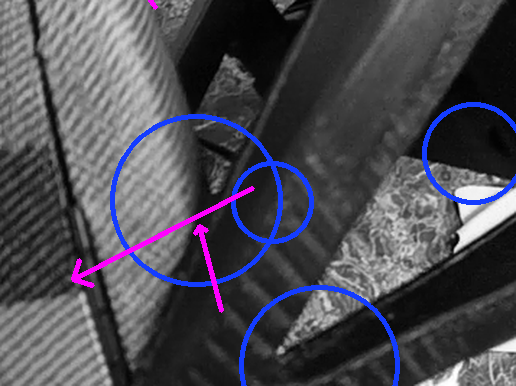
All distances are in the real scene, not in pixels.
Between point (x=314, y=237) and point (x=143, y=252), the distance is 2 cm.
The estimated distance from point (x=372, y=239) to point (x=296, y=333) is 8 cm.
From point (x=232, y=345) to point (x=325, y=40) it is 3 cm.
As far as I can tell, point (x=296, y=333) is 24 cm from the camera.
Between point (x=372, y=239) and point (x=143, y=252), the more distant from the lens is point (x=372, y=239).
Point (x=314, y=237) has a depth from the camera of 5 cm.
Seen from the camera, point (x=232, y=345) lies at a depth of 5 cm.
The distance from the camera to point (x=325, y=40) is 5 cm.
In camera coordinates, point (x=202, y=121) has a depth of 30 cm.
